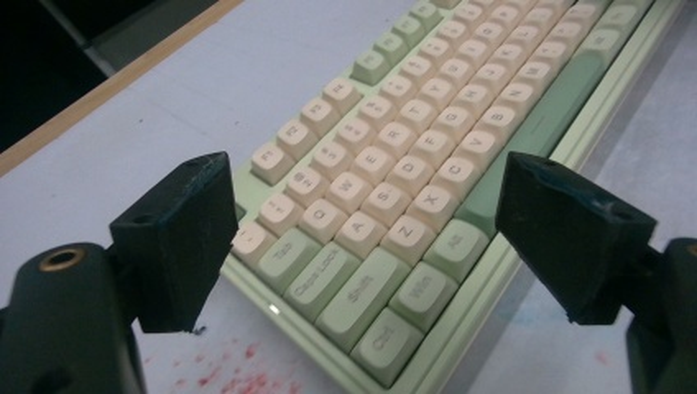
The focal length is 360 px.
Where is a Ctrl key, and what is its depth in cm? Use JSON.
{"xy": [390, 340], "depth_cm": 12.6}
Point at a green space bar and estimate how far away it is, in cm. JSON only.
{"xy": [543, 127], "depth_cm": 16.3}
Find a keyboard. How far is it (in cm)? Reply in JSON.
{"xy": [373, 263], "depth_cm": 14.4}
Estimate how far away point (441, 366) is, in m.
0.126
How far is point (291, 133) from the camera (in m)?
0.191
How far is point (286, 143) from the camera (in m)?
0.188
